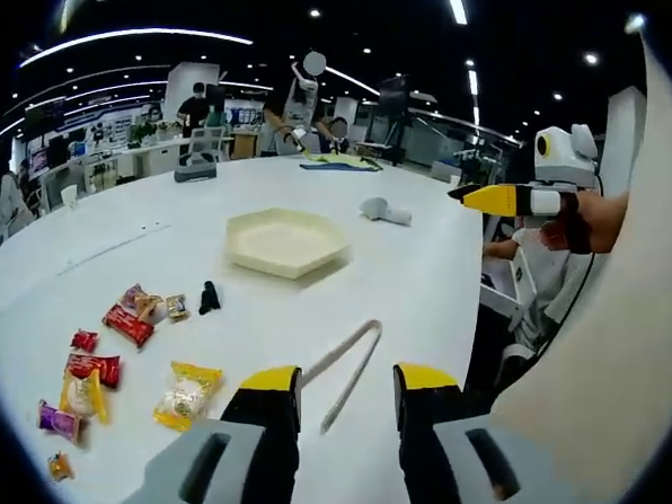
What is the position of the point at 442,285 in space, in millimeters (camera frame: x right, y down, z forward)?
(179, 57, 371)

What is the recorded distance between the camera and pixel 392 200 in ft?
2.604

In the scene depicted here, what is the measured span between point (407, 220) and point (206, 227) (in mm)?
474

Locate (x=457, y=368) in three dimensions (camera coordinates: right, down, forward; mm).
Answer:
(138, 133, 224)

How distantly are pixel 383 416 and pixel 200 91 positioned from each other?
13.488ft

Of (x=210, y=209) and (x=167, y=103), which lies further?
(x=167, y=103)

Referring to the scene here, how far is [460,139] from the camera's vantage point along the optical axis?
4.680m

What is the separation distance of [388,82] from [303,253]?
2.026 metres

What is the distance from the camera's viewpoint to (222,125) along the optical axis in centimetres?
311.4

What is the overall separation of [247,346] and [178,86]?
20.010ft

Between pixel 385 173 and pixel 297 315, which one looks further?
pixel 385 173

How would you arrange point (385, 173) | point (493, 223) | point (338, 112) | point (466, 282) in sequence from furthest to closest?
point (338, 112), point (493, 223), point (385, 173), point (466, 282)

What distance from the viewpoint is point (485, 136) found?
4.455m

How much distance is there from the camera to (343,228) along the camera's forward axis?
514 mm

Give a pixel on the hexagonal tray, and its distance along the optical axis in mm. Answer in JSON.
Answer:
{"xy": [284, 242], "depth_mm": 411}

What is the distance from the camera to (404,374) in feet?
0.308

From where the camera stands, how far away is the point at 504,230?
199.6cm

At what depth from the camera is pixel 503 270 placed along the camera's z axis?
2.483ft
